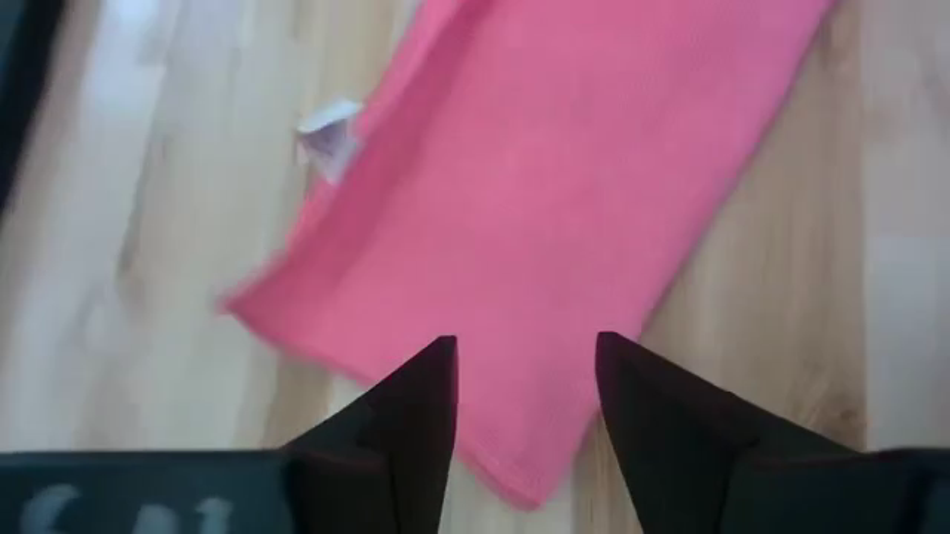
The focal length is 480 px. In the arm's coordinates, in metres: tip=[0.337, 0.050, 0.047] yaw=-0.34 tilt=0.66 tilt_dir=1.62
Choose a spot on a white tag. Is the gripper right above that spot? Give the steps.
White tag: at (330, 137)
Going straight down, the gripper lands at: (558, 368)
Error right in the image ≈ -0.093 m
Error up in the image ≈ 0.100 m
Image right, in the arm's axes = (cos(yaw), sin(yaw)) = (cos(-0.34), sin(-0.34)) = (0.943, -0.333)
Image up, in the arm's axes = (-sin(yaw), cos(yaw)) = (0.333, 0.943)
Move = error right × image right + error up × image up = -0.093 × (0.943, -0.333) + 0.100 × (0.333, 0.943) = (-0.054, 0.125) m
New position = tip + move = (0.337, 0.050) + (-0.054, 0.125) = (0.283, 0.175) m
Distance to move = √((-0.054)² + 0.125²) = 0.136 m
Lined up (within 0.02 m)? 0.136 ≥ 0.02, so no
